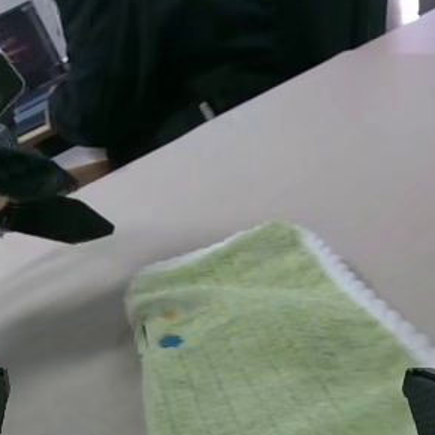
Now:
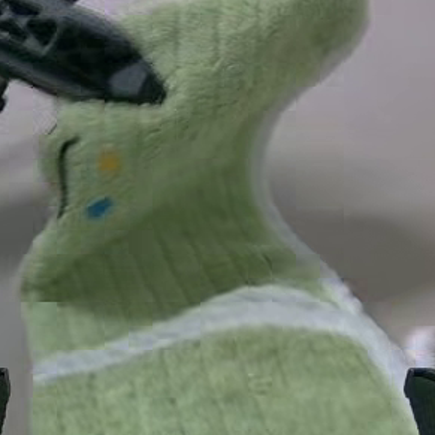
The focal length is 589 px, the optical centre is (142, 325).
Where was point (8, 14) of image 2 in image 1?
moved
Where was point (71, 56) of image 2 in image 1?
moved
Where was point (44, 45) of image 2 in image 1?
moved
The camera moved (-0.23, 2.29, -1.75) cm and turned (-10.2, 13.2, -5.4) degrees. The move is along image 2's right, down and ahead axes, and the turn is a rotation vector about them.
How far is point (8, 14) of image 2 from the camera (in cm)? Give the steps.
In image 1: it moved, so can't triangulate
Depth ≈ 19.8 cm
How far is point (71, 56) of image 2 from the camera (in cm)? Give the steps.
In image 1: it moved, so can't triangulate
Depth ≈ 19.8 cm
